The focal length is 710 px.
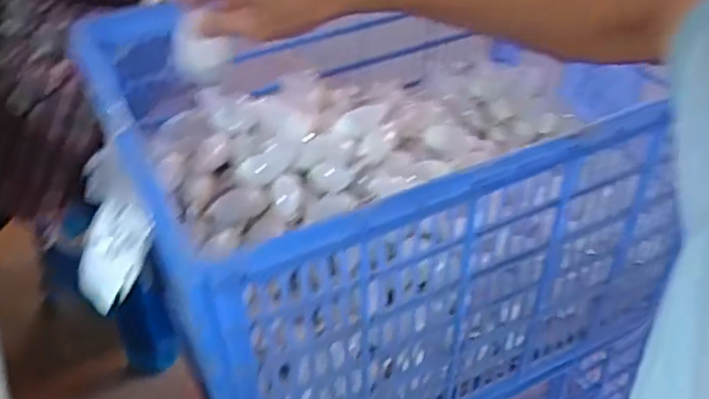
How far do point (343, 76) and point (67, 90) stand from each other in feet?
1.34

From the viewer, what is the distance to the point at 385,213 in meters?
0.62

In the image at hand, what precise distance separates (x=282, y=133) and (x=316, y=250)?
0.29 metres

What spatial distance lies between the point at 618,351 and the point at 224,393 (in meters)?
0.67

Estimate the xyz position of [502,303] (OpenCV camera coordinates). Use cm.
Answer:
(17.3, 12.2, 82.8)

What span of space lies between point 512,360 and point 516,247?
0.711 feet

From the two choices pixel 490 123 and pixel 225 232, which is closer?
pixel 225 232

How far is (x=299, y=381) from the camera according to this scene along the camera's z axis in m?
0.70

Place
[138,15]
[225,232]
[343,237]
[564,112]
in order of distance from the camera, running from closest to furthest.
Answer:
[343,237] < [225,232] < [138,15] < [564,112]

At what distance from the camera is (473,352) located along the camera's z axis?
851 mm

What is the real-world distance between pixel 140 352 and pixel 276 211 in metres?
0.72

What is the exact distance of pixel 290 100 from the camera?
0.87 metres

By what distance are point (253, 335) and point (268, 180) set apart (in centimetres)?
23.0

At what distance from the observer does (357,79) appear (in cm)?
110.2

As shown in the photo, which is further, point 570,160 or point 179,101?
point 179,101

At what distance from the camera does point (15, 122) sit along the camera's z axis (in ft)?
3.57

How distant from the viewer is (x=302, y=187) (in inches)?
32.19

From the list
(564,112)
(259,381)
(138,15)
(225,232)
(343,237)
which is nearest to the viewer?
(343,237)

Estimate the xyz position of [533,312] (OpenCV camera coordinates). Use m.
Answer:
(0.215, 0.136, 0.850)

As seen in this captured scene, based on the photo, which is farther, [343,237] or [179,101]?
[179,101]

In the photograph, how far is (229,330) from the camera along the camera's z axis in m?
0.61

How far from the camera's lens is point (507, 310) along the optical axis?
2.751ft

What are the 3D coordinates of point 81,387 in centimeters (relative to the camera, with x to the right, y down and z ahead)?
(-53.1, 36.7, 138.0)
